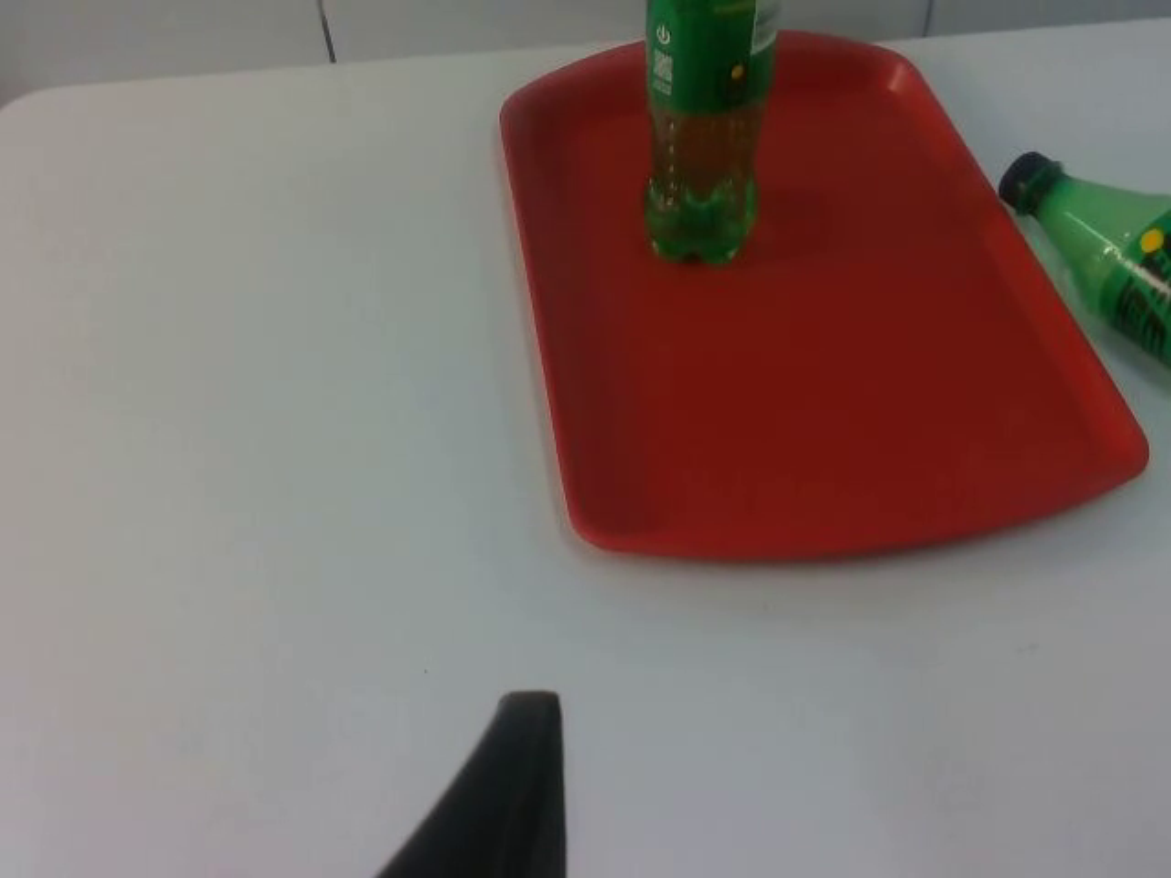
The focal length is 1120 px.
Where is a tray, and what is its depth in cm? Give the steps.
Position in the image: (824, 401)
Opposite edges: (539, 340), (1028, 247)
Size in the image = √((1028 − 539)² + (340 − 247)²) = 498 px
Actual size ≈ 25.7 cm
Distance = focal length × actual size / size in the image = 1120 × 25.7 / 498 = 57.8 cm
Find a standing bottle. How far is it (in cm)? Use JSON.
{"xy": [707, 147], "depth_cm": 53.3}
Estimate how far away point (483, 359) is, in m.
0.552
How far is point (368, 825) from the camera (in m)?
0.402
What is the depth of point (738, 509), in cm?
48.6
